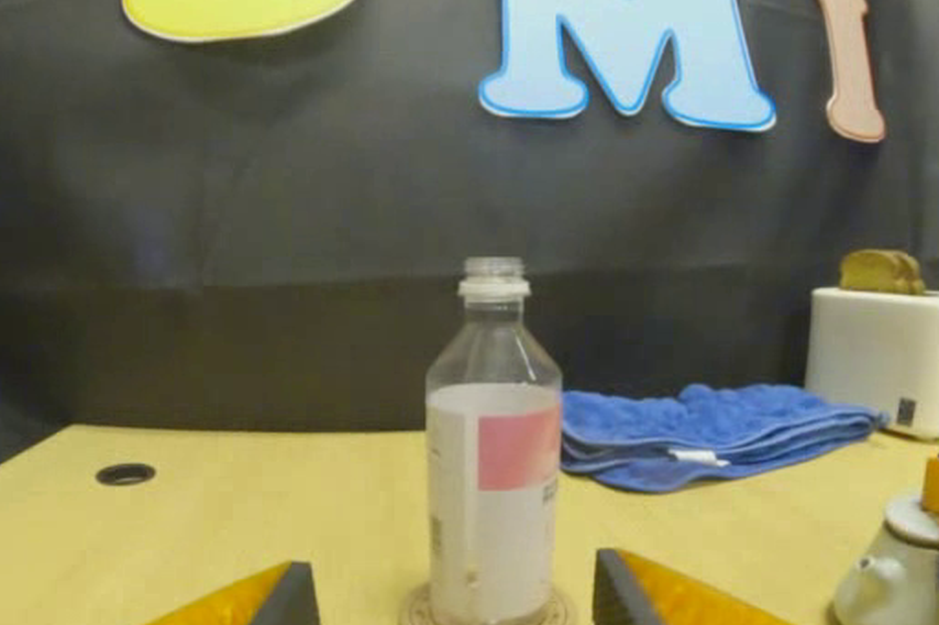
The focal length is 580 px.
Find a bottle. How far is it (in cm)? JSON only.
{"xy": [490, 389], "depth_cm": 24.7}
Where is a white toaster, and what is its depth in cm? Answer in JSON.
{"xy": [899, 349], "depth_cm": 52.6}
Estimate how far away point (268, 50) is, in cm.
61.3
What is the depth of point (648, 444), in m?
0.496
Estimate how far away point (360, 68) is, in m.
0.625
